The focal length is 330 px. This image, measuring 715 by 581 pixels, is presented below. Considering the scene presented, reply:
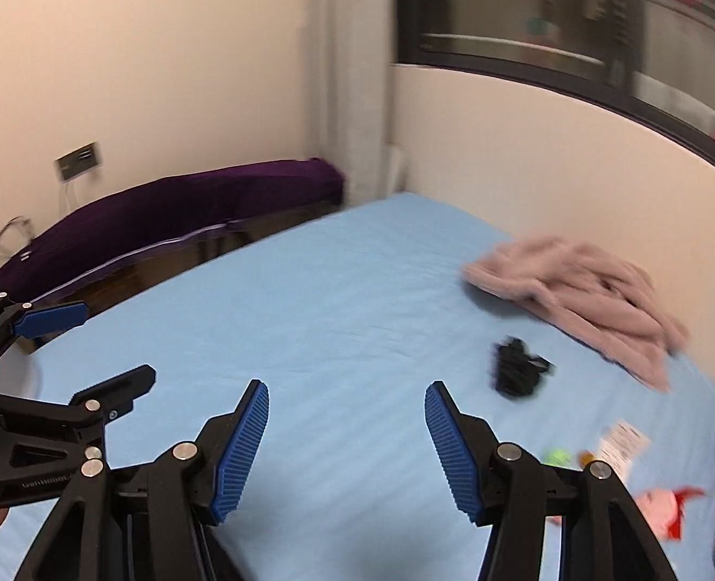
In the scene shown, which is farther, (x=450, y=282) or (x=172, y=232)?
(x=172, y=232)

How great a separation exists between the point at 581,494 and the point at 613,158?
0.905 m

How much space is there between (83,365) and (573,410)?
102.1 cm

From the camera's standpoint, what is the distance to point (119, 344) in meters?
0.598

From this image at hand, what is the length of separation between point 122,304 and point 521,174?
46.27 inches

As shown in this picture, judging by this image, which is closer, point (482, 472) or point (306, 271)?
point (482, 472)

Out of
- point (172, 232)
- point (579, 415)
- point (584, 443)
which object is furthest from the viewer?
point (172, 232)

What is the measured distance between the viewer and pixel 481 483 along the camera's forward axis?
71 millimetres

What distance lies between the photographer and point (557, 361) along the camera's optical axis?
1.885 ft

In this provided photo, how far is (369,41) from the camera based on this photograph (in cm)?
88.5

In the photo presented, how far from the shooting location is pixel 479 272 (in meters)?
0.643

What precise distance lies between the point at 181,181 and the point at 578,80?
1.247 metres

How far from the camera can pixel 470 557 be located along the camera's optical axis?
1.032ft

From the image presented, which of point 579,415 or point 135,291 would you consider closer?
point 579,415

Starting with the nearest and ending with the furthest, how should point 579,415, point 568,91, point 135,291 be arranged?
point 579,415 < point 568,91 < point 135,291

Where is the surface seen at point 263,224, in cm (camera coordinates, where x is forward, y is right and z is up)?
(120.6, -35.6, 25.2)

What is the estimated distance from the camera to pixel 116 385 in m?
0.119

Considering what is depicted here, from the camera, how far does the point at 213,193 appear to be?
0.955 meters

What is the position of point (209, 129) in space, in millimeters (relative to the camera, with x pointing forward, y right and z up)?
(1084, -565, 634)

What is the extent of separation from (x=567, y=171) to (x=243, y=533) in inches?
41.96

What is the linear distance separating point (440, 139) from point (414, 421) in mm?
933

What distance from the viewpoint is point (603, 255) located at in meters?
0.626

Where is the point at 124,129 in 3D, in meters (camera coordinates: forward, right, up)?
(0.863, -0.826, 0.594)
